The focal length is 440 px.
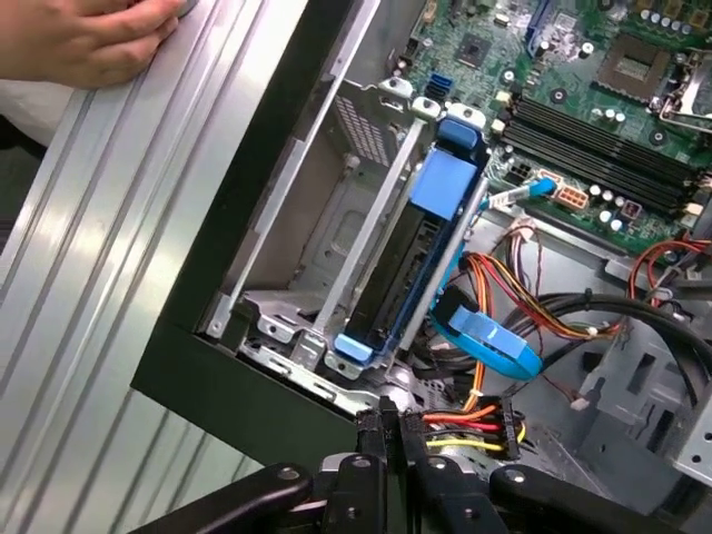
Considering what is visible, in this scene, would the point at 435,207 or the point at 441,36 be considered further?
the point at 441,36

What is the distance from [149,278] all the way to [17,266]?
133 millimetres

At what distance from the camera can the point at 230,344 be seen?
7.57 inches

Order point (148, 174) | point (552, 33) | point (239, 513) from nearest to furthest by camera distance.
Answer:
point (239, 513) → point (552, 33) → point (148, 174)

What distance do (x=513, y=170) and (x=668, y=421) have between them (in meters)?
0.208

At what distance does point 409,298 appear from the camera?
19.9 centimetres

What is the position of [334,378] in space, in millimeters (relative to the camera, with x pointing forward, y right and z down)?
(197, -10, 48)

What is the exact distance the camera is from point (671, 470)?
0.718ft

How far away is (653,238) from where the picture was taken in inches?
12.08

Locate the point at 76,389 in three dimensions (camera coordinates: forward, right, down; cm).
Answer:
(38.9, -24.9, 10.5)

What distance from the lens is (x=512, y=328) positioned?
277mm

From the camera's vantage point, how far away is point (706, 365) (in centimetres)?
21.2

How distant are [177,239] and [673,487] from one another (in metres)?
0.370

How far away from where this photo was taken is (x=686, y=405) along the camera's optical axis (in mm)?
300

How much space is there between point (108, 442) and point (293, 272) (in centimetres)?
23.0

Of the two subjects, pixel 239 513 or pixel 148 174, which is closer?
pixel 239 513

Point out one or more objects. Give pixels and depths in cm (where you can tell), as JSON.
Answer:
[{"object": "drive cage", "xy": [346, 213], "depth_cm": 35.5}, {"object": "red-yellow wire connector", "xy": [492, 429]}]

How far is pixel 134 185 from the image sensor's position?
1.267 ft
